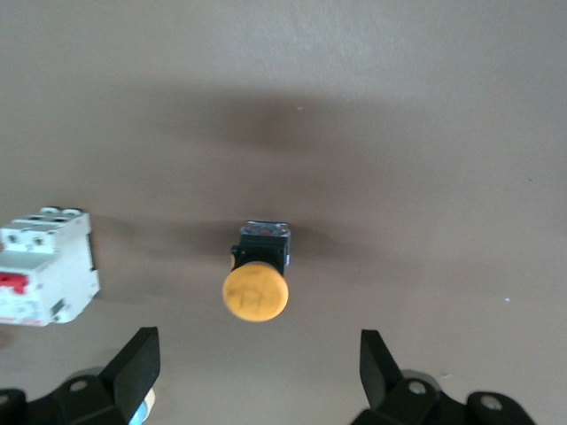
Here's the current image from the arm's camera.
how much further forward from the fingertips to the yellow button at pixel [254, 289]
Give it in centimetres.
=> 3.4
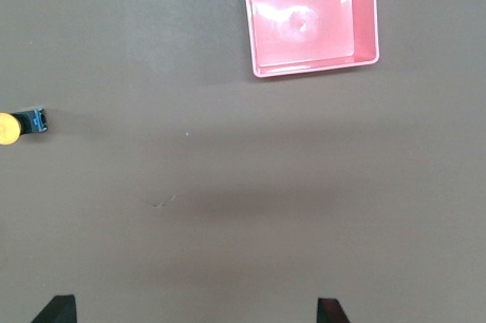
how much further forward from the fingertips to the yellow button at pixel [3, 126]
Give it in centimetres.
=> 33.0
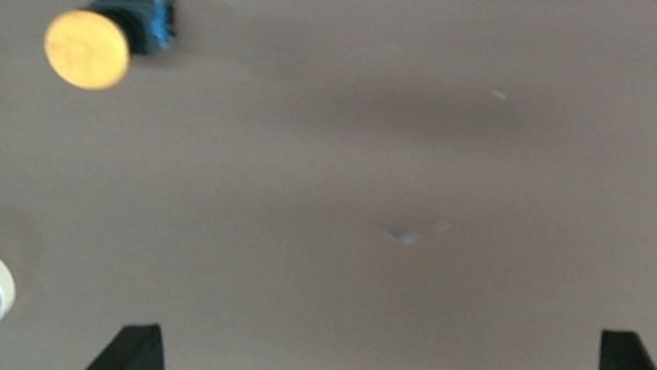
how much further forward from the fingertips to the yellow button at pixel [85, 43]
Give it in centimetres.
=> 19.8
